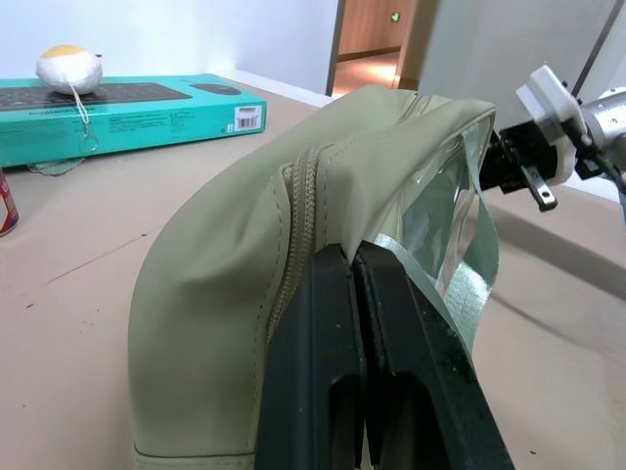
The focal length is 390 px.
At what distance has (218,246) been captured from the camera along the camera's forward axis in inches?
4.14

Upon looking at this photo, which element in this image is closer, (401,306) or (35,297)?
(401,306)

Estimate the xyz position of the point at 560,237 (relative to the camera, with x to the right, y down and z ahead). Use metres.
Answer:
(0.267, 0.006, 0.414)

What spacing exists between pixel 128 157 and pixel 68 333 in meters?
0.264

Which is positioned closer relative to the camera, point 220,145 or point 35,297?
point 35,297

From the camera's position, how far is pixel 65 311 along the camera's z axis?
24.7 cm

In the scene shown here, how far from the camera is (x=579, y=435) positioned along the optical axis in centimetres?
21.9

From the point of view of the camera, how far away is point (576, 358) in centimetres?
26.9

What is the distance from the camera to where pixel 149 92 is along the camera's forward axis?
0.490 m

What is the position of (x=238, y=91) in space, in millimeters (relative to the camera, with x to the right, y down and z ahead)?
(-110, -205, 563)

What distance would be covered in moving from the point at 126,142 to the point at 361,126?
0.375 m

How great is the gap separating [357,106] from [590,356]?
0.847 feet

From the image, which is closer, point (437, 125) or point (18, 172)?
point (437, 125)

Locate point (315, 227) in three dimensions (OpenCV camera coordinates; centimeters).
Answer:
(0.0, -0.1, 10.0)

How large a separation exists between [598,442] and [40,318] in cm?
34.1

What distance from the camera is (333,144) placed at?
109 mm

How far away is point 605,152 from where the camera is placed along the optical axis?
29.4 cm

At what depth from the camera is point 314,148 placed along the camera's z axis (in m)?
0.108

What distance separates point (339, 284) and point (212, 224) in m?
0.049

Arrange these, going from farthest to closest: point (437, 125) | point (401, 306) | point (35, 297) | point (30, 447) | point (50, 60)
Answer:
point (50, 60)
point (35, 297)
point (30, 447)
point (437, 125)
point (401, 306)

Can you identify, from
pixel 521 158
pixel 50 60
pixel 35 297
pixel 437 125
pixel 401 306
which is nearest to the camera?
pixel 401 306

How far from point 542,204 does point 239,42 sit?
773mm

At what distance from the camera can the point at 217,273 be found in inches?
4.04
